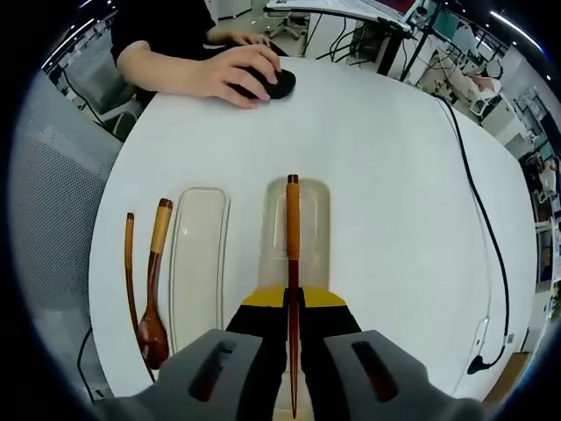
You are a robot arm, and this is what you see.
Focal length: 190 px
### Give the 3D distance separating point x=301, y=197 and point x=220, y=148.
~10.4 centimetres.

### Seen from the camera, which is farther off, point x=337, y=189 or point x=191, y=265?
Point x=337, y=189.

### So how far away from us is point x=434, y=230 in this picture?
~16.4 centimetres.

